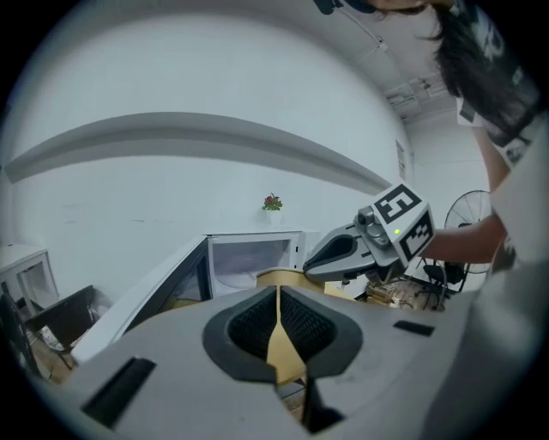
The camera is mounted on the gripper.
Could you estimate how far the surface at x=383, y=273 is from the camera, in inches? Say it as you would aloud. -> six inches
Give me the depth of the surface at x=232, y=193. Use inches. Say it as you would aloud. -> twenty-seven inches
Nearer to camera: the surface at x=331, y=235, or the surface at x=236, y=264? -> the surface at x=331, y=235
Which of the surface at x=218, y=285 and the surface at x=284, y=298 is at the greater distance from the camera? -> the surface at x=218, y=285
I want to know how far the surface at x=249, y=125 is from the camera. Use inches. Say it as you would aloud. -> twenty-two inches
